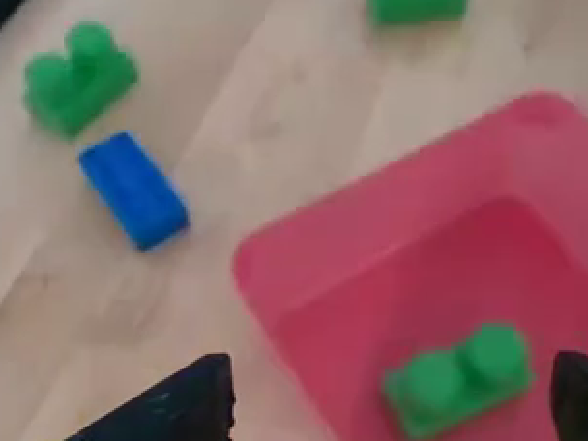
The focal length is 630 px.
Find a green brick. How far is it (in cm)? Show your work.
Location: (80, 82)
Edge pixels: (33, 115), (114, 46)
Apparent size = √((114 - 33)² + (115 - 46)²) = 106 px
Physical size ≈ 6.1 cm
Distance = focal length · physical size / apparent size = 630 · 6.1 / 106 = 36.3 cm
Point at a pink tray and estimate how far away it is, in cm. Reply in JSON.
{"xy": [517, 229], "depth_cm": 34.3}
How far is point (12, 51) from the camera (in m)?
0.40
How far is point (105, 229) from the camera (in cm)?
33.8
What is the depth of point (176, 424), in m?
0.08
